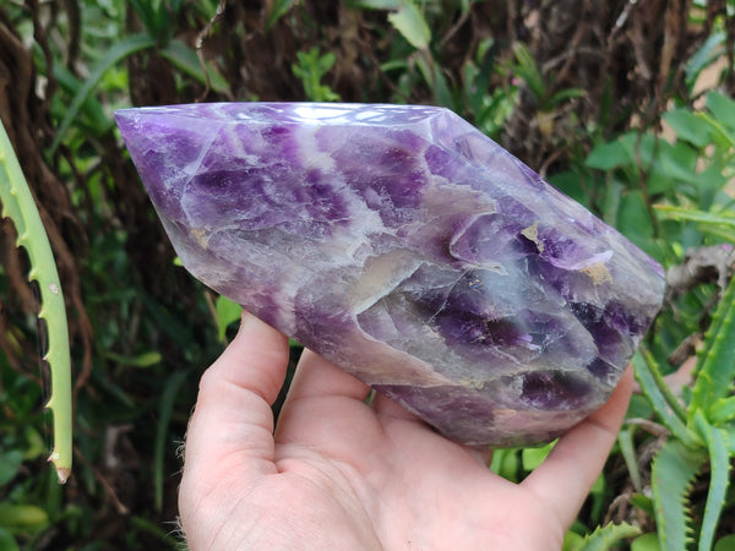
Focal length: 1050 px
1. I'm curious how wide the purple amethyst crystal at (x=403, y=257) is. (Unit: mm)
72 millimetres
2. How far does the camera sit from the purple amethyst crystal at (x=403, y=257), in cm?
27.8 centimetres
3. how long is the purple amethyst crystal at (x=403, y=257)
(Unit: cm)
15.0 centimetres
